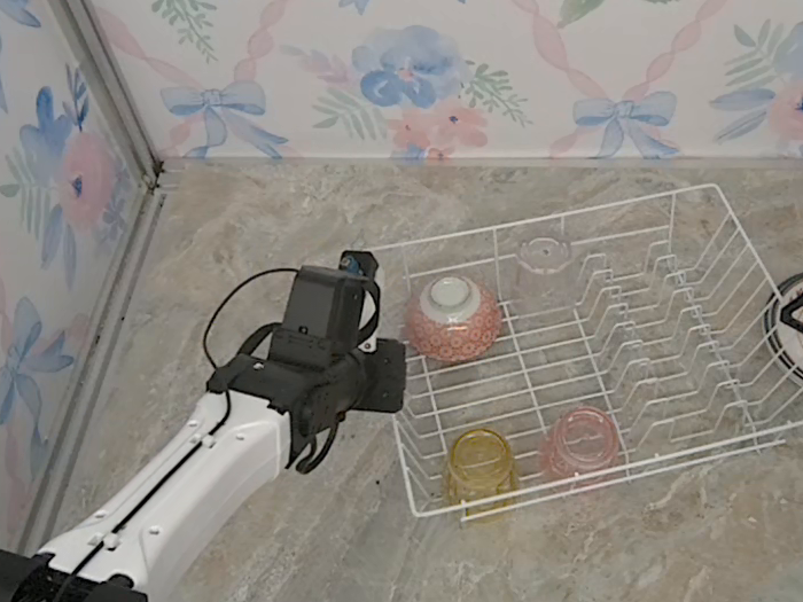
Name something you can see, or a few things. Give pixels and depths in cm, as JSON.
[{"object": "clear drinking glass", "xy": [554, 270], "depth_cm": 97.4}]
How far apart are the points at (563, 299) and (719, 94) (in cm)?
36.8
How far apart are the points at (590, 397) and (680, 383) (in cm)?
11.1
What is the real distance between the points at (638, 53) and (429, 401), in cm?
53.0
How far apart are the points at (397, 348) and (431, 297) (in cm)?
20.3
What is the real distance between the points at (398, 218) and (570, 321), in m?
0.293
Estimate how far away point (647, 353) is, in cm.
103.3
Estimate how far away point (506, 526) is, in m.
0.901
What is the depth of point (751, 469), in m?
0.940
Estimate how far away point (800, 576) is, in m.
0.869
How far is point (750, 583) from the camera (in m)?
0.866
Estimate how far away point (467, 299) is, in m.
0.988
